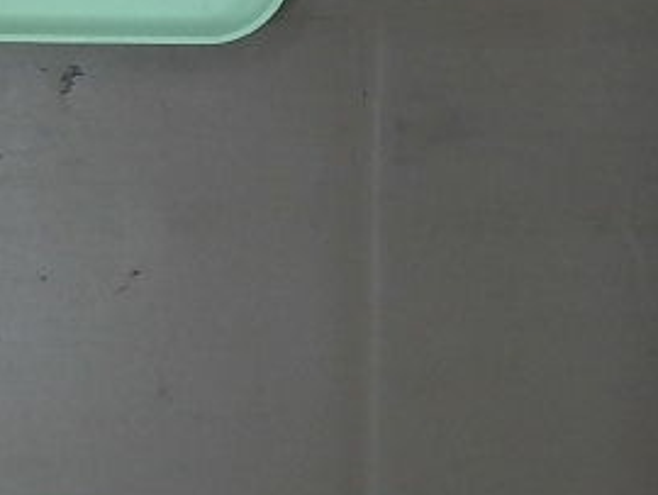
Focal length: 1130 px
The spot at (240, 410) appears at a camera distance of nineteen inches.
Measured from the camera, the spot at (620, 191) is eighteen inches away.
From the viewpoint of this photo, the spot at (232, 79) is seventeen inches away.
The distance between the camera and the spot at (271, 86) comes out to seventeen inches.
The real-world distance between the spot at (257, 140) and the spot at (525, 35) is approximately five inches.
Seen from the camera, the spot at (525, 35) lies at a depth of seventeen inches.
